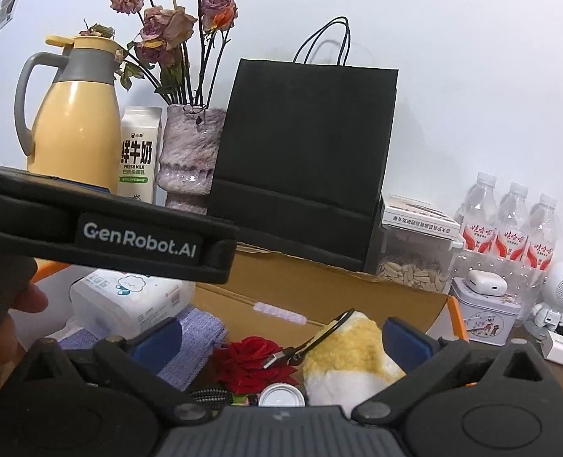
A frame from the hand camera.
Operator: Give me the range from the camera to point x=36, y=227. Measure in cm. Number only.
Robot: 6.3
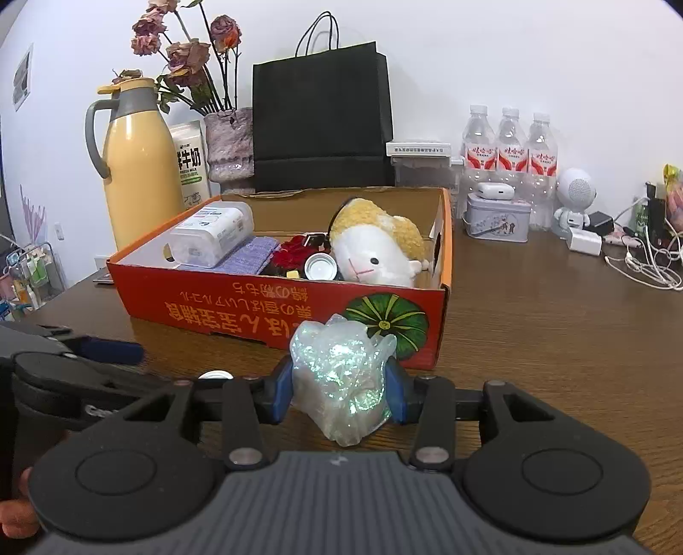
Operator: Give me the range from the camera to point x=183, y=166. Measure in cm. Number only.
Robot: 55.4
